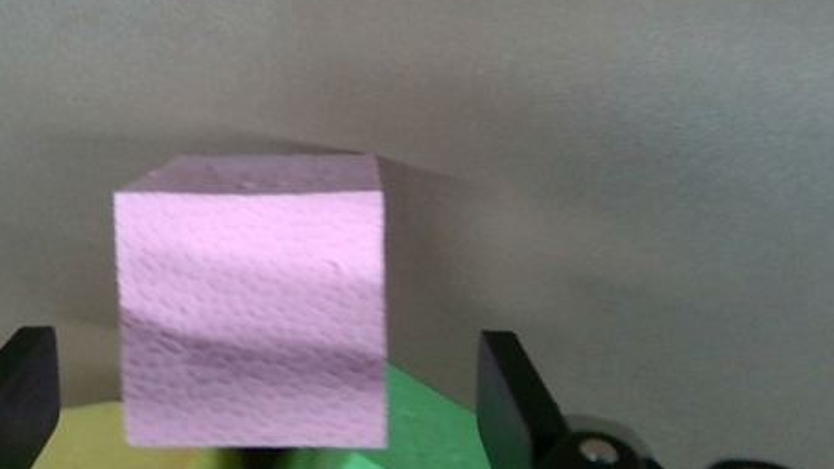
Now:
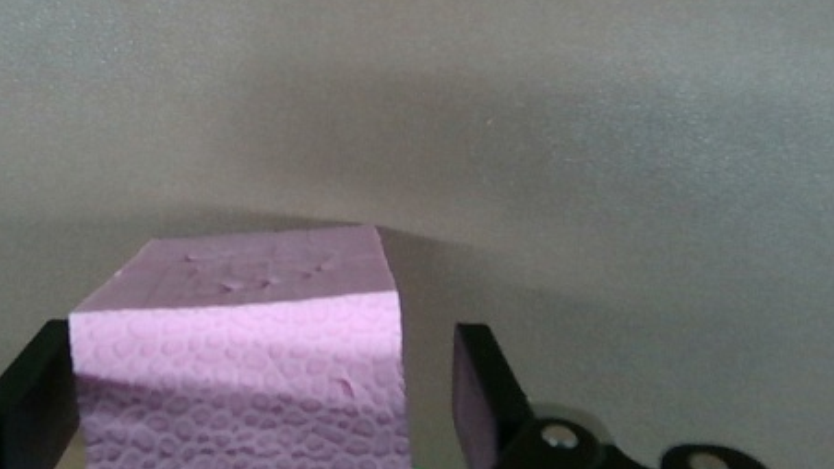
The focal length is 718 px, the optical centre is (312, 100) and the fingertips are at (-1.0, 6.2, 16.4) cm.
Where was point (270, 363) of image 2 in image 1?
[276, 244]
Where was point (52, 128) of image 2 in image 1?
[101, 54]
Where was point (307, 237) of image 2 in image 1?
[314, 159]
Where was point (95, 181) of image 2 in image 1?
[136, 103]
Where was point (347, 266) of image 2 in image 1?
[345, 178]
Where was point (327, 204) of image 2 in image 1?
[337, 136]
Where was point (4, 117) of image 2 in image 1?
[61, 43]
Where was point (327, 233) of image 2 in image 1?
[332, 157]
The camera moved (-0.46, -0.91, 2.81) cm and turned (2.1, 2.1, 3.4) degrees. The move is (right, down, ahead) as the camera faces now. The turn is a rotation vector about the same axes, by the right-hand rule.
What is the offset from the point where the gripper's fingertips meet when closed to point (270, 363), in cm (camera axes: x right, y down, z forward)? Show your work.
In image 1: (276, 244)
Lens distortion: small
With the camera's turn undone = (276, 244) rotated by (-2.1, -2.1, -3.4) degrees = (259, 275)
Disparity in y = 275 − 363 = -88 px
Pixels from centre = 275 − 100 = 175 px
Depth = (focal length × move down − pixels from centre × move ahead) ÷ disparity = (718 × (-0.91) − 175 × 2.81) ÷ (-88) = (-653.38 − 491.75) ÷ (-88) = -1145.13 ÷ (-88) = 13.0 cm
Right of the camera = (x − centre x) × depth ÷ focal length = (270 − 312) × 13.0 ÷ 718 = -0.8 cm
Down from the camera = (y − centre y) × depth ÷ focal length = (363 − 100) × 13.0 ÷ 718 = 4.8 cm
Offset = (right, down, depth) − fingertips = (-0.8, 4.8, 13.0) − (-1.0, 6.2, 16.4) = (0.2, -1.4, -3.4) cm
Is that point where the fingertips would close? maybe
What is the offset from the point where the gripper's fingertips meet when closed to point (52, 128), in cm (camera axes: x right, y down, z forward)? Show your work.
In image 1: (101, 54)
Lens distortion: small
With the camera's turn undone = (101, 54) rotated by (-2.1, -2.1, -3.4) degrees = (71, 93)
Disparity in y = 93 − 128 = -35 px
Pixels from centre = 93 − 100 = -7 px
Depth = (focal length × move down − pixels from centre × move ahead) ÷ disparity = (718 × (-0.91) − (-7) × 2.81) ÷ (-35) = (-653.38 − (-19.67)) ÷ (-35) = -633.71 ÷ (-35) = 18.1 cm
Right of the camera = (x − centre x) × depth ÷ focal length = (52 − 312) × 18.1 ÷ 718 = -6.6 cm
Down from the camera = (y − centre y) × depth ÷ focal length = (128 − 100) × 18.1 ÷ 718 = 0.7 cm
Offset = (right, down, depth) − fingertips = (-6.6, 0.7, 18.1) − (-1.0, 6.2, 16.4) = (-5.6, -5.5, 1.7) cm
Is that point where the fingertips would close? no
